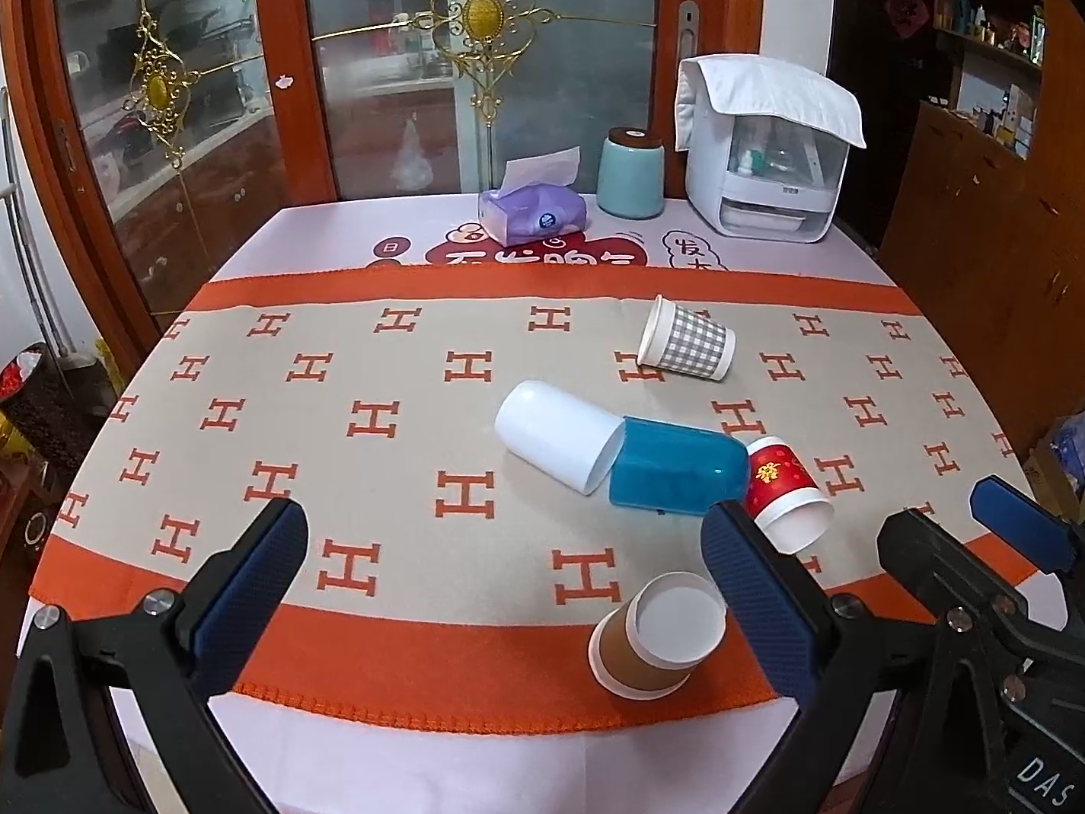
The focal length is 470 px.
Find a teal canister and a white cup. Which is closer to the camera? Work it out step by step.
Teal canister: at (634, 158), depth ≈ 64.4 cm
White cup: at (562, 433), depth ≈ 34.1 cm
Compare the depths: 34.1 < 64.4
Closer: white cup
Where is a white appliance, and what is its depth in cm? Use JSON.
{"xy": [765, 131], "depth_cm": 56.4}
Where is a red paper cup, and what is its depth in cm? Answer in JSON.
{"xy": [786, 502], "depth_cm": 26.8}
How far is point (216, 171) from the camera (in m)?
0.906
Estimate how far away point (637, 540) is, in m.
0.326
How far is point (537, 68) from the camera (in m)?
0.684
